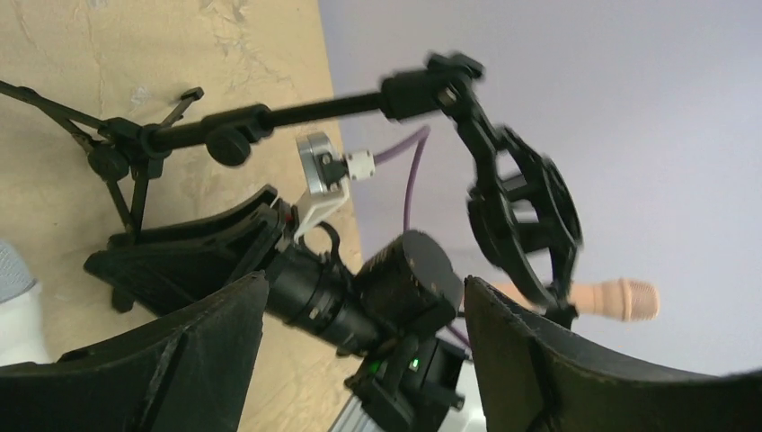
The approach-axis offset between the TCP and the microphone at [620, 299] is 13.8 centimeters.
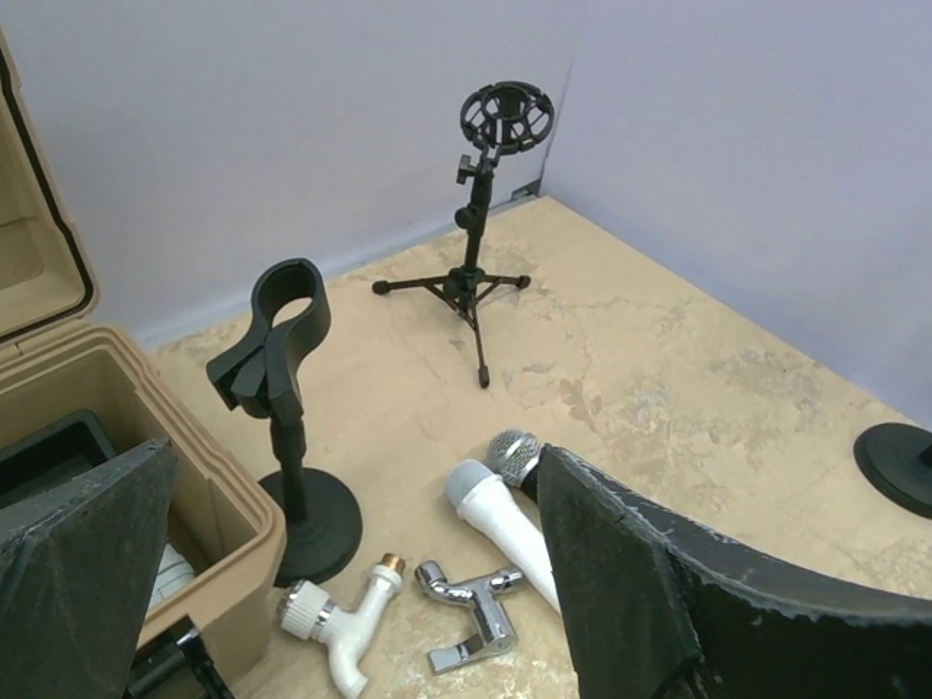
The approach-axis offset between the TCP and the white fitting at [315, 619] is 7.8 centimeters.
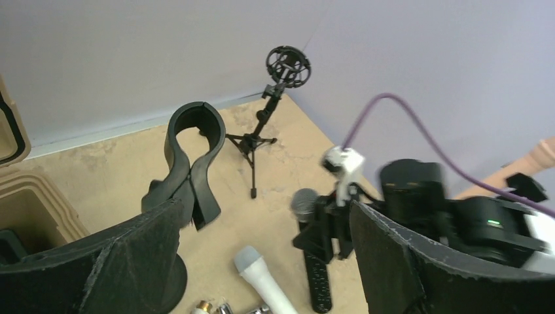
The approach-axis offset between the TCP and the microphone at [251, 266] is 9.6 centimeters.
